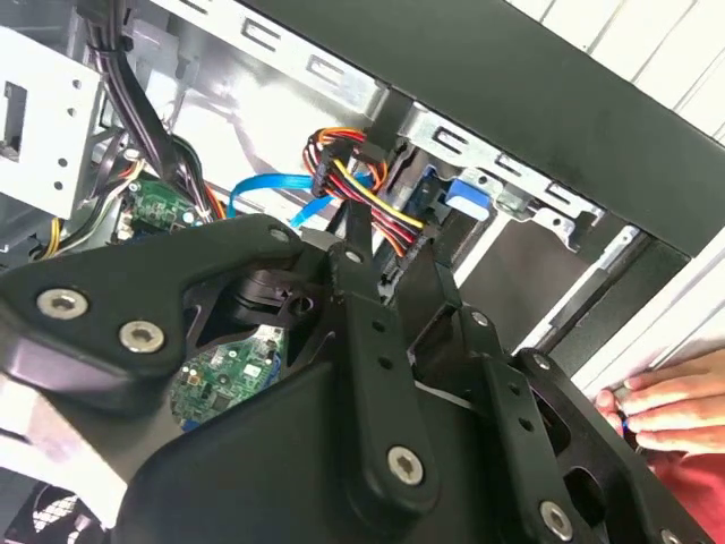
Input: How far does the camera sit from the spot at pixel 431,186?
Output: ~182 mm
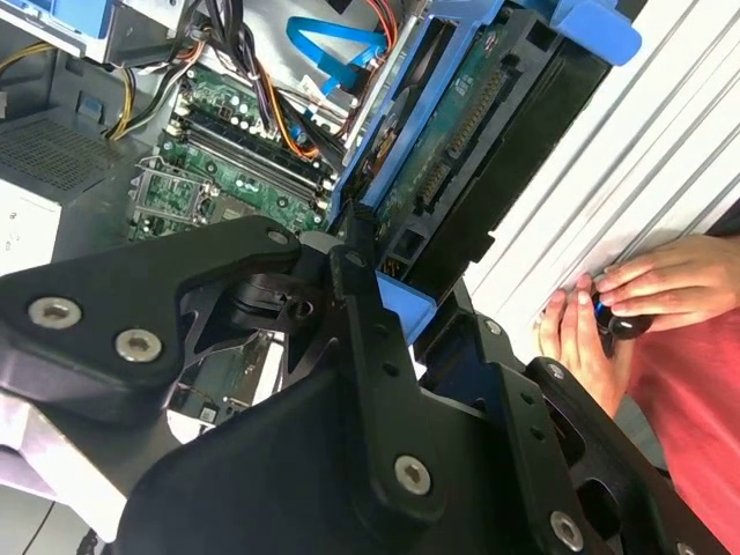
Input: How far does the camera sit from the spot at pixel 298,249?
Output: ~114 mm
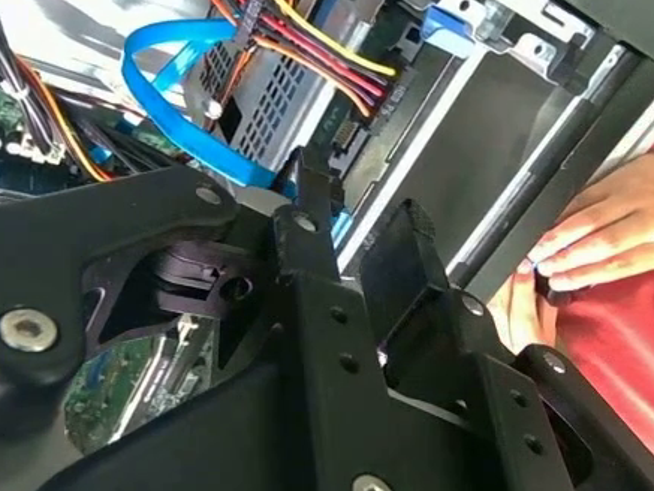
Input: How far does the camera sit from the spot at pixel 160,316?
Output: ~108 mm
